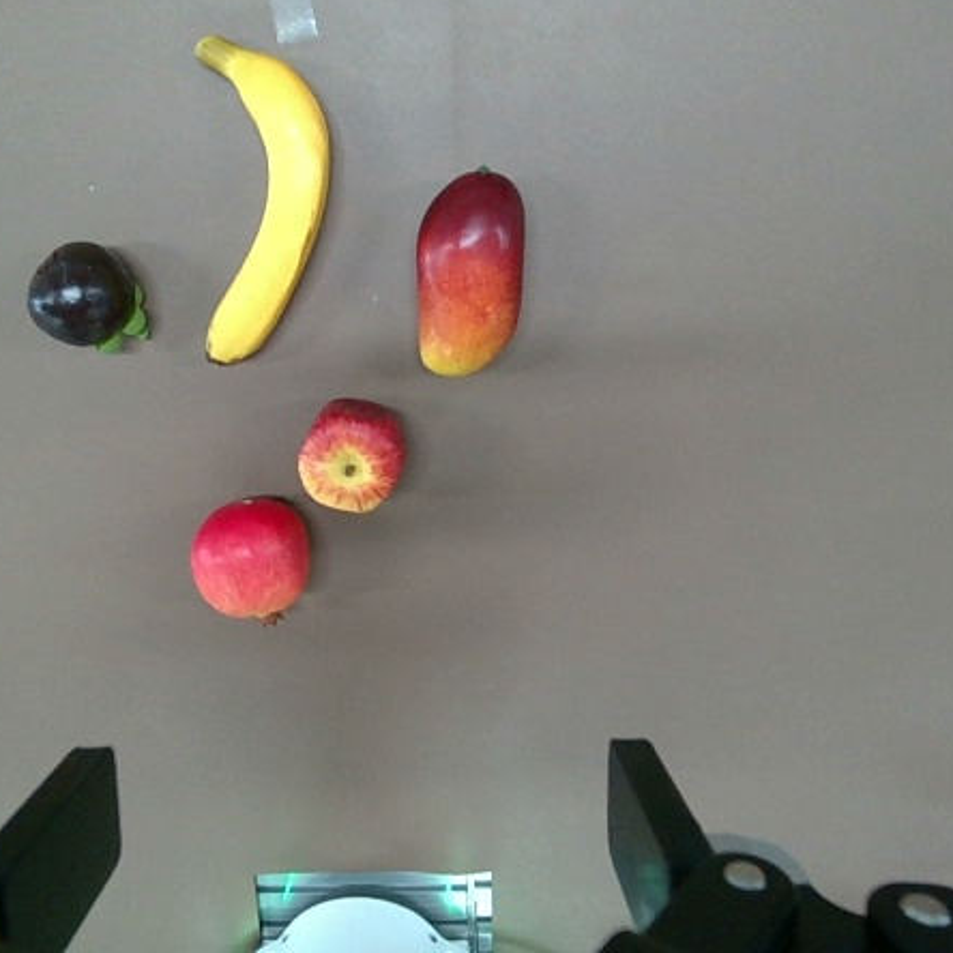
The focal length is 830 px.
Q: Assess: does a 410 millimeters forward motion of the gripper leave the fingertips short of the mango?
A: No
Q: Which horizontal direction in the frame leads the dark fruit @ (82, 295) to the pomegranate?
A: Right
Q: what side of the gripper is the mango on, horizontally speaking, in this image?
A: Right
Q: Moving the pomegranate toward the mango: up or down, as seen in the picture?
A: Up
